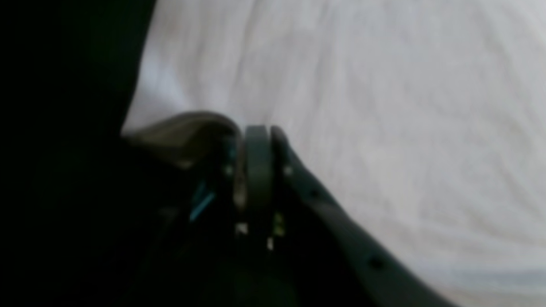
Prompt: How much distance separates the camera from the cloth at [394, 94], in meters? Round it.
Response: 0.22 meters.

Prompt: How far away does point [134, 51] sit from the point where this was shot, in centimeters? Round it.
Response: 16 centimeters.

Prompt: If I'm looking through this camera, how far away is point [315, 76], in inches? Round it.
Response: 8 inches.

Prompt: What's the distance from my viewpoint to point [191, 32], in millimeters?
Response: 167 millimeters.

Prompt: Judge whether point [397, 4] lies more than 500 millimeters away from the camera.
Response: No.

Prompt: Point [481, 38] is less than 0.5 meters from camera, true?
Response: Yes.

